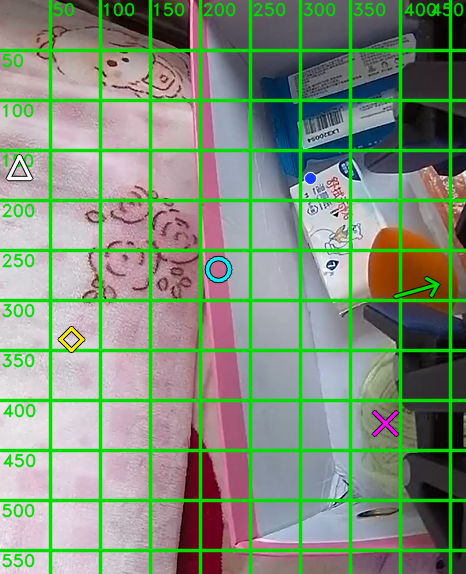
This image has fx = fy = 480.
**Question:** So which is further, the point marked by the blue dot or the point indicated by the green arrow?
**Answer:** the point marked by the blue dot

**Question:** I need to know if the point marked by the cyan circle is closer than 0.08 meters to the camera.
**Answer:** nope

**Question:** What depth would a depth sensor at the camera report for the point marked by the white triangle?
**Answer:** 0.261 meters

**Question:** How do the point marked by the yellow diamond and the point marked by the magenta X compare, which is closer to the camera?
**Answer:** the point marked by the magenta X

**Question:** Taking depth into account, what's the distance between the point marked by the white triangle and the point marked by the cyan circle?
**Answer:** 0.158 meters

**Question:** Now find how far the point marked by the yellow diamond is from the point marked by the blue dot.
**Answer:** 0.160 meters

